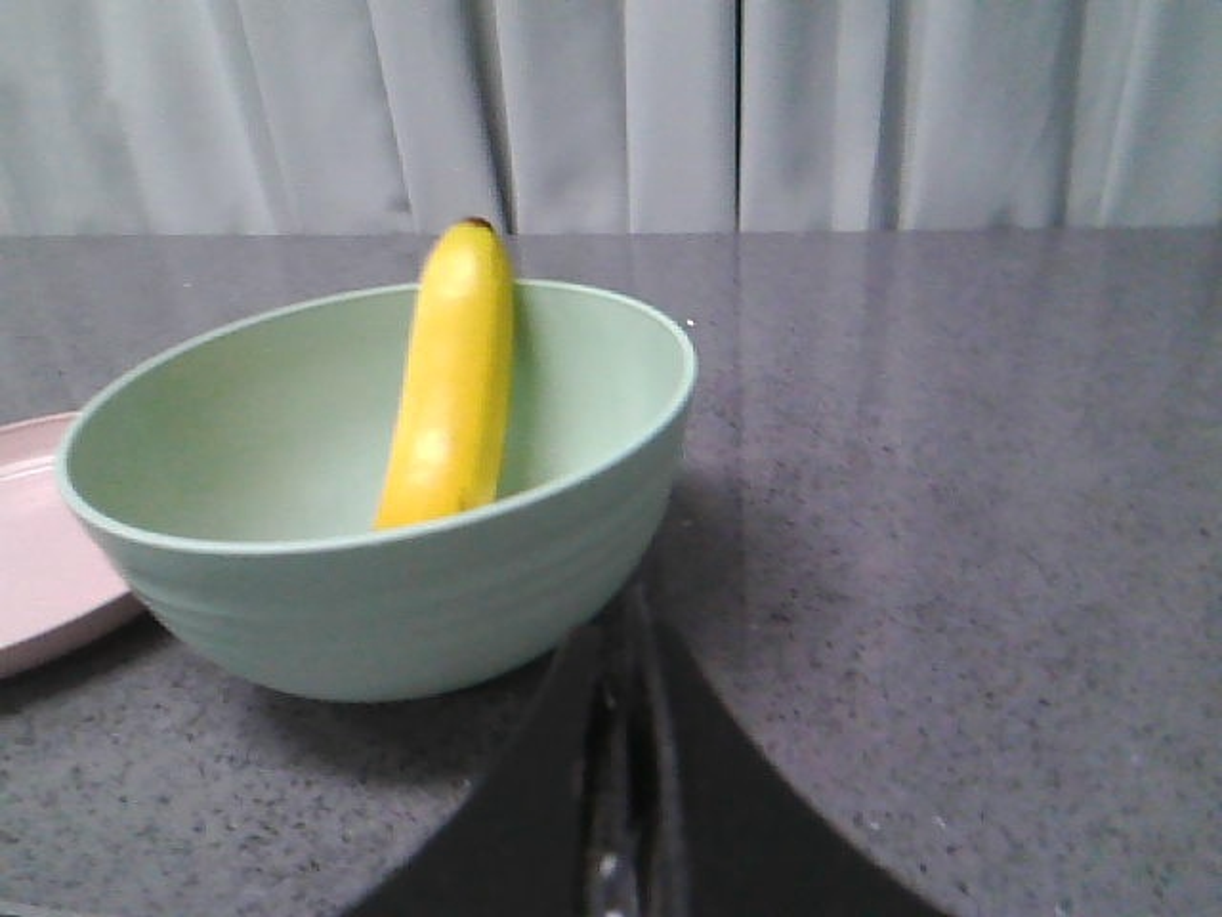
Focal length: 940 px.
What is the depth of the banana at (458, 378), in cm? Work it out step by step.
Actual span ~ 3.9 cm
Edge pixels: (405, 369), (508, 388)
Span in pixels = sqrt((508 - 405)**2 + (388 - 369)**2) = 105 px
Distance from the camera = focal length * actual span / span in pixels = 940 * 3.9 / 105 = 34.9 cm
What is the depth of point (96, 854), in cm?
26.9
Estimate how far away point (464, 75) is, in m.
0.762
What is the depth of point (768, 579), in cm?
35.8
